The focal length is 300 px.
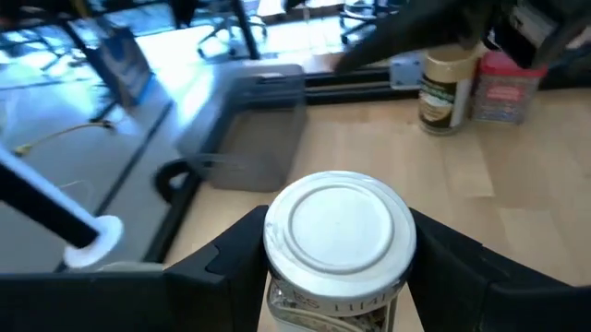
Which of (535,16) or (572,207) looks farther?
(572,207)

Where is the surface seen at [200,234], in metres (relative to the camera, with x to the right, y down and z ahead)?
(-0.125, 0.084, 0.384)

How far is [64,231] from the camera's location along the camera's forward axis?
1393mm

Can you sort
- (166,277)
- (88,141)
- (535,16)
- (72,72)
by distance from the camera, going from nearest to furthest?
(166,277)
(535,16)
(88,141)
(72,72)

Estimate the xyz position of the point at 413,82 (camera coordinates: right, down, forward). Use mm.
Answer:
(179, -135, 464)

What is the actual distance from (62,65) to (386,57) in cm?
414.9

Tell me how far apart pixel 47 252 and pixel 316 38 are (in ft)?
7.598

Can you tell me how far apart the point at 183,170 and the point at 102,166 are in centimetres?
195.8

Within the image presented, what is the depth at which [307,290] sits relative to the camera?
77 mm

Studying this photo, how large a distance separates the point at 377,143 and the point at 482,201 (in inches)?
5.92

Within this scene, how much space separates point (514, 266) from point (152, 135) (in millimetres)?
2350

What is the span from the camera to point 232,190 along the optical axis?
42.3cm

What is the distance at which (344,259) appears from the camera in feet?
0.266

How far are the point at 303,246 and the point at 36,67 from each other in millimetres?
4419

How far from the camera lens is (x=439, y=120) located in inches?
15.44

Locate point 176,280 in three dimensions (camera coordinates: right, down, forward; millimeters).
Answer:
(-18, 17, 44)

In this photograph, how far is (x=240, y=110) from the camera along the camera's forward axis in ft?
1.781

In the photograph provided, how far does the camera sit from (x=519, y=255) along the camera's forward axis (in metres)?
0.287

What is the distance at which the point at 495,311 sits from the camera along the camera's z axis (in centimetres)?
5.7

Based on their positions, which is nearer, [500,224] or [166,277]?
[166,277]

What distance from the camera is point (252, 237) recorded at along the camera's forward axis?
3.13 inches

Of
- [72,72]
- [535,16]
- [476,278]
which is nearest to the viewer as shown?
[476,278]

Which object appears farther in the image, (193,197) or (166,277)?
(193,197)
